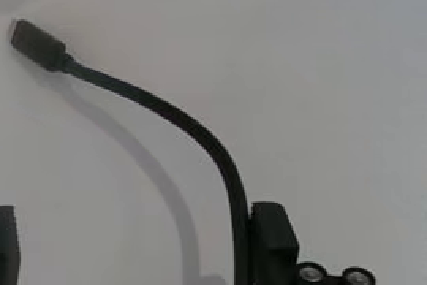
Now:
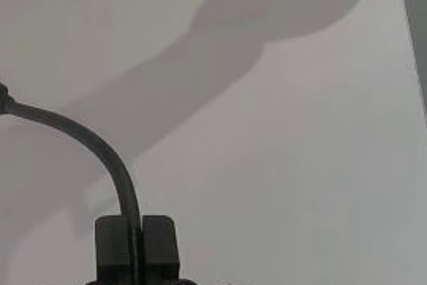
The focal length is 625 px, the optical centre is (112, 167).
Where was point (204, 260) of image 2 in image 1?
[223, 108]
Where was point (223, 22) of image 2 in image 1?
out of view
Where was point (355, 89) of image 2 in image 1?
out of view
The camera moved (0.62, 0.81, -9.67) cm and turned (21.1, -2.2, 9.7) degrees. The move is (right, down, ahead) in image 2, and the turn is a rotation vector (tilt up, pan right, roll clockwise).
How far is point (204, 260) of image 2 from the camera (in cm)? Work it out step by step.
In image 1: (223, 108)
Lens distortion: small
Corrected for the turn = (223, 108) rotated by (-21.1, 2.2, -9.7) degrees = (260, 321)
Disparity in y = 321 - 260 = 61 px
Pixels from centre = 321 - 167 = 154 px
Depth = (focal length × move down - pixels from centre × move ahead) / disparity = (625 × 0.81 - 154 × (-9.67)) / 61 = (506.25 - (-1489.18)) / 61 = 1995.43 / 61 = 32.7 cm
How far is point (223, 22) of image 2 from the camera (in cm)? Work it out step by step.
In image 1: out of view, so can't triangulate
Estimated depth ≈ 45.4 cm
